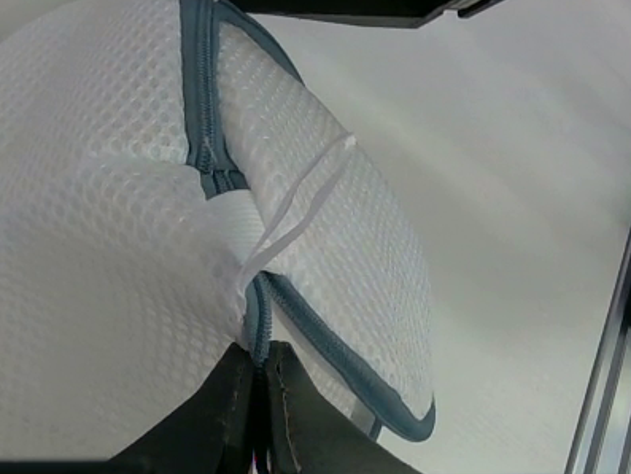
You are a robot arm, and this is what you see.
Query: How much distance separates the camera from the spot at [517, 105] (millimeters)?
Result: 475mm
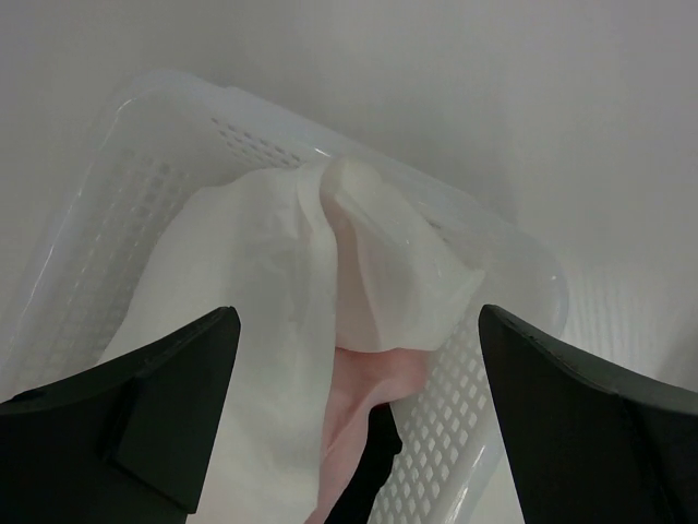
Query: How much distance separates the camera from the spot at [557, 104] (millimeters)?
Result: 297mm
